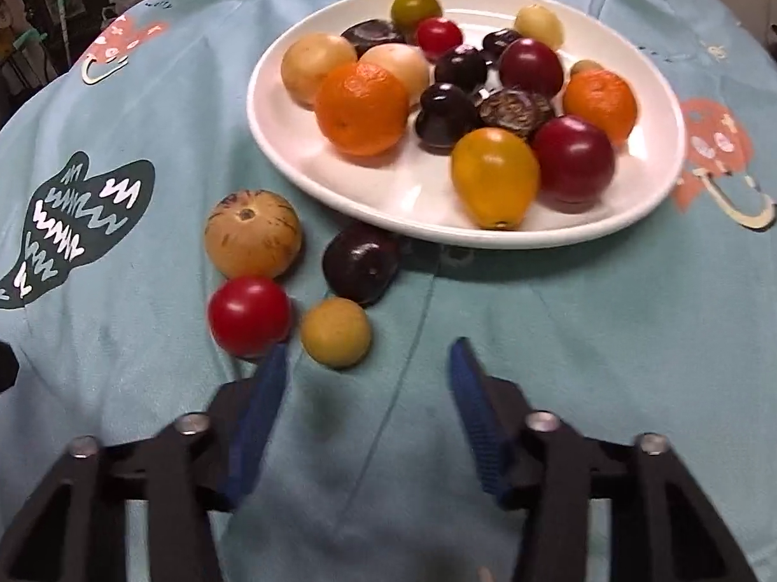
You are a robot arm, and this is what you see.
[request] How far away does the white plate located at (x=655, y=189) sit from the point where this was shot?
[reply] 0.137 meters.
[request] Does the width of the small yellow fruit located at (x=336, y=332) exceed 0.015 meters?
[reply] Yes.
